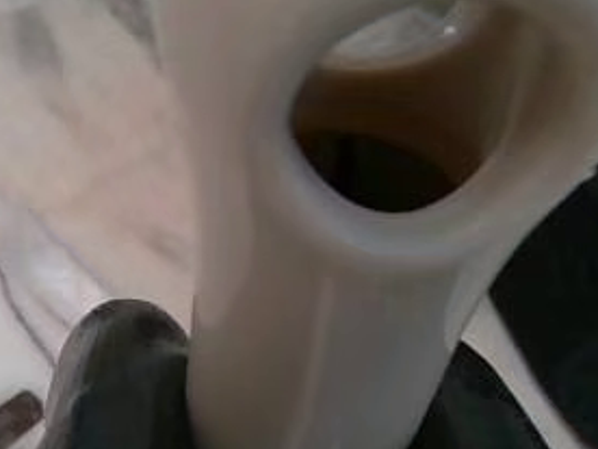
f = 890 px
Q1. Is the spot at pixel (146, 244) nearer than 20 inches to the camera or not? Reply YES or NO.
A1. NO

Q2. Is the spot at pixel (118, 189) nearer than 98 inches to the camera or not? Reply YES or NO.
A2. YES

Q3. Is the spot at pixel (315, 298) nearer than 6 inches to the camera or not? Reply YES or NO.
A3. YES

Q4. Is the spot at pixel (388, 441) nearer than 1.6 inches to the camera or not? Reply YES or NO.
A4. NO

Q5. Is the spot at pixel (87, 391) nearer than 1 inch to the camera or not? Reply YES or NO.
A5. NO

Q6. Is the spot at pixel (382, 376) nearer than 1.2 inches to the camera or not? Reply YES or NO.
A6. NO

